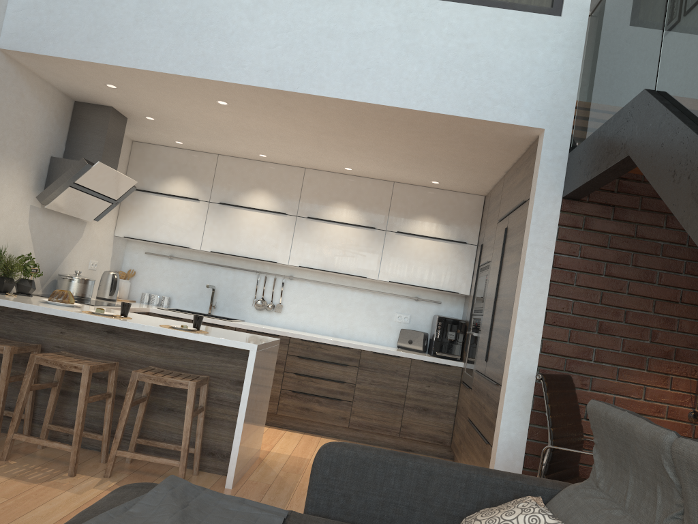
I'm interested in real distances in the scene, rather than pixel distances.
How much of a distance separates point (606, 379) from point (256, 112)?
285 cm

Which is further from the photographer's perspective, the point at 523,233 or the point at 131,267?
the point at 131,267

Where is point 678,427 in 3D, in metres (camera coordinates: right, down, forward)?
(1.86, 0.93, 3.42)

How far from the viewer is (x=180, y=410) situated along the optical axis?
12.5ft

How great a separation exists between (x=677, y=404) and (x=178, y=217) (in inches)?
174

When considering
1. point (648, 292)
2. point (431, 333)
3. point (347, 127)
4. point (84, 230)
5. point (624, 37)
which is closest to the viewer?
point (624, 37)

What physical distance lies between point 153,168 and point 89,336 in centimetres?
244

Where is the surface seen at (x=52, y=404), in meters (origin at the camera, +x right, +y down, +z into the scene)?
(-1.80, 0.87, 3.66)

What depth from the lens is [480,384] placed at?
4333mm

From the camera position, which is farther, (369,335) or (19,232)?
(369,335)

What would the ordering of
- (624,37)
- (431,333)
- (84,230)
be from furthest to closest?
(431,333)
(84,230)
(624,37)

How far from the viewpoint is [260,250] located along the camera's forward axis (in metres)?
5.75

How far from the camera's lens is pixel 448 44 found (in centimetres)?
368

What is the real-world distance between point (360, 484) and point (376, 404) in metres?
3.13

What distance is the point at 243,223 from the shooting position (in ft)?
19.0

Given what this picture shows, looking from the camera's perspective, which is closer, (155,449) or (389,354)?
(155,449)

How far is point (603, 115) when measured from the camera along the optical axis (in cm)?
318

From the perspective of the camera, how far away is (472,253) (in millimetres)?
5633

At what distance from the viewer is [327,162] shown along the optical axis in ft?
17.7

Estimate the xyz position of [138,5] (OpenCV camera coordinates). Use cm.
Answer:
(-133, -161, 381)

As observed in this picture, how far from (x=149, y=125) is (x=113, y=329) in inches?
81.4

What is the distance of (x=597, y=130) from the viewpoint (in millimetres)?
3094

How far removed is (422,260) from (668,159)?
351 centimetres
